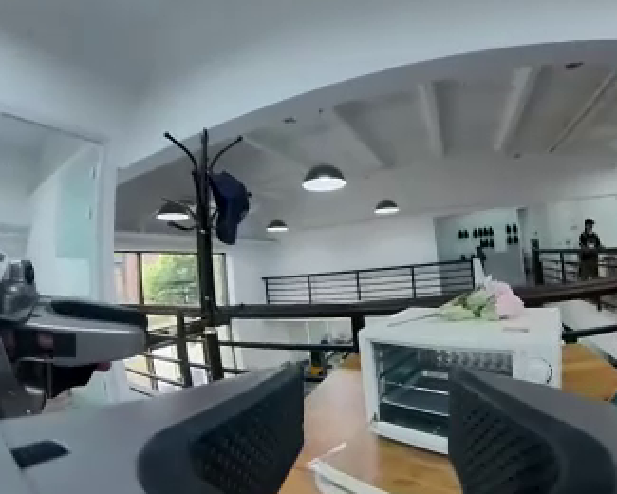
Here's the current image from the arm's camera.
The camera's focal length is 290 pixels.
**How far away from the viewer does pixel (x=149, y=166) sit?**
7.2ft

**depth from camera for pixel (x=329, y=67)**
4.5ft

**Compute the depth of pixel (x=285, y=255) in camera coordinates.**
23.3ft

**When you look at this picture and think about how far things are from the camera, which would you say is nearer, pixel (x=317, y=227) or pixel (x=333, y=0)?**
pixel (x=333, y=0)

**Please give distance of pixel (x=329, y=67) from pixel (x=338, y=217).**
16.3ft

